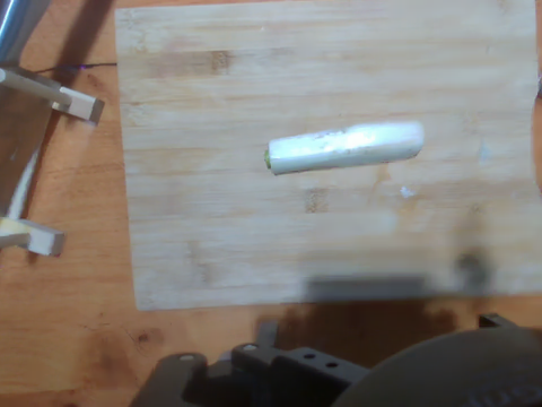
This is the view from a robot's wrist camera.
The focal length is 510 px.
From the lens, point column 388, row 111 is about 404 millimetres away.
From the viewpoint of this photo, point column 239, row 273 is 414 millimetres away.
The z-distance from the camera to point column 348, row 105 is 405 millimetres.
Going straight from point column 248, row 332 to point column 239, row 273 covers 53 millimetres.
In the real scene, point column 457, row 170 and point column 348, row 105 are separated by 101 millimetres, point to point.
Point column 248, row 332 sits 426 millimetres from the camera.
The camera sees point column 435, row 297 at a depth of 413 millimetres.
